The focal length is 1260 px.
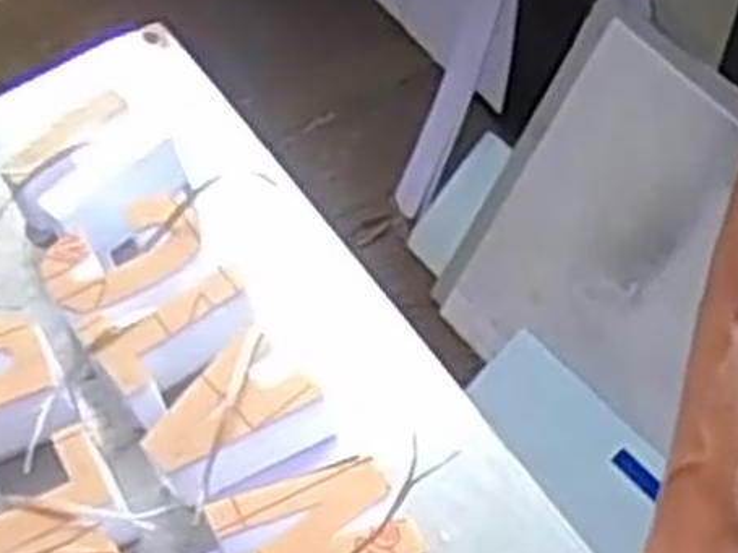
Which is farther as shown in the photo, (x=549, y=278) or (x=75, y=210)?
(x=549, y=278)

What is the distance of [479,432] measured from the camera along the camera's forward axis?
25.01 inches

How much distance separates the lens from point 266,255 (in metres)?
0.674

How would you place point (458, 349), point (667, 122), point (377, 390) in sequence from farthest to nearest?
point (458, 349), point (667, 122), point (377, 390)

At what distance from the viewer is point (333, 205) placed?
175.9 cm

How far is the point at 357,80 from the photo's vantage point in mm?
1800

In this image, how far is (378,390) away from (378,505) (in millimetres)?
83

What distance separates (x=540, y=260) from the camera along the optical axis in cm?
147.4

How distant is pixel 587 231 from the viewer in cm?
143.8

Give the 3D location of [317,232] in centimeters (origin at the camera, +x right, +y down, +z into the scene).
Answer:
(-2.7, -2.2, 68.2)

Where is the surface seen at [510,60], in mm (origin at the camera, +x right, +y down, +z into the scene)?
(183, -275, 1639)

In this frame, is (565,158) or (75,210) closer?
(75,210)

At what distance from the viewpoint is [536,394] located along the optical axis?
1457mm

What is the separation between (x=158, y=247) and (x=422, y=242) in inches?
38.29

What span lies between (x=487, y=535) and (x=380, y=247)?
1.086m

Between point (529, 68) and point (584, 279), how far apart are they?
1.179ft

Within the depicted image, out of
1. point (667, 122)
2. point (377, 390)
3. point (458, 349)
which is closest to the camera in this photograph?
point (377, 390)

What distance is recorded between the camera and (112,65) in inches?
31.40

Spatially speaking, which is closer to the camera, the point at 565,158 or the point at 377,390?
the point at 377,390

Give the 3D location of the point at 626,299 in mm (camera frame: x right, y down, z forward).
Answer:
(292, 25, 1405)

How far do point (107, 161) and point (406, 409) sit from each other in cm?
22.4

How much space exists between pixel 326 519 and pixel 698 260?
87.6cm

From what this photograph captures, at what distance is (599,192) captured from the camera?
1.430 metres
